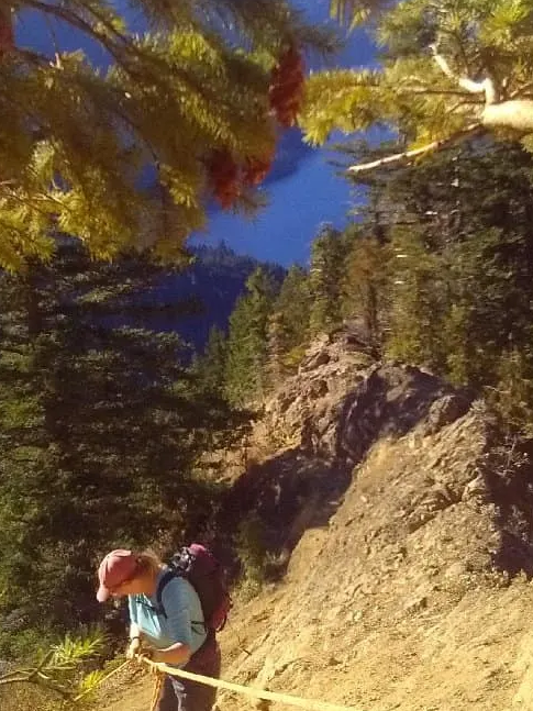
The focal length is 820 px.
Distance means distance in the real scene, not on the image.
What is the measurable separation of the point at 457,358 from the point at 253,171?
14.8 meters

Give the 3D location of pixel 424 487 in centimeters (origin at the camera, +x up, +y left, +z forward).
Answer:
(-152, -183, 985)

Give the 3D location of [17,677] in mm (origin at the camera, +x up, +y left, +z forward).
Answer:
(-1435, 1118, 3719)

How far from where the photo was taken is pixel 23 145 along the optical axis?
7.46 feet

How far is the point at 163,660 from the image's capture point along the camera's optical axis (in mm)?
4080

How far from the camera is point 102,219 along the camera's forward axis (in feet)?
8.36

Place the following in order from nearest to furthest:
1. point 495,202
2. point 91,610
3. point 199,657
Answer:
point 199,657, point 91,610, point 495,202

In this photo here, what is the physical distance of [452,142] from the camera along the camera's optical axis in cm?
355

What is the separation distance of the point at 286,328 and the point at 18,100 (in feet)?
81.1

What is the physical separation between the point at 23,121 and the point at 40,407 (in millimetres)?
11682

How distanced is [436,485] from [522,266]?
8.61 m

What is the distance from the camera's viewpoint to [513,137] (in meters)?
3.63

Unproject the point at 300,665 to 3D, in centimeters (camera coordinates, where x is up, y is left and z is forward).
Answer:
(-245, -26, 674)

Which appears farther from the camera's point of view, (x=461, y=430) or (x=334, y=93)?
(x=461, y=430)

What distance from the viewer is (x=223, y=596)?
439 cm

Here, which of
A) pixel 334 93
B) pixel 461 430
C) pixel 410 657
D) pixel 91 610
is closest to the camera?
pixel 334 93

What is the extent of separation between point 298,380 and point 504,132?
14525mm

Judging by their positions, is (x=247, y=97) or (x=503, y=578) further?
(x=503, y=578)

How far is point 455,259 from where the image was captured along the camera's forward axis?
16.7m

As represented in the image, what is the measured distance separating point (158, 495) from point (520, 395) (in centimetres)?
714

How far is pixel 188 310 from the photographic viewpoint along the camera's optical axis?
1461 cm

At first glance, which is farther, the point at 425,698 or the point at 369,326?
the point at 369,326

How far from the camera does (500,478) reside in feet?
30.6
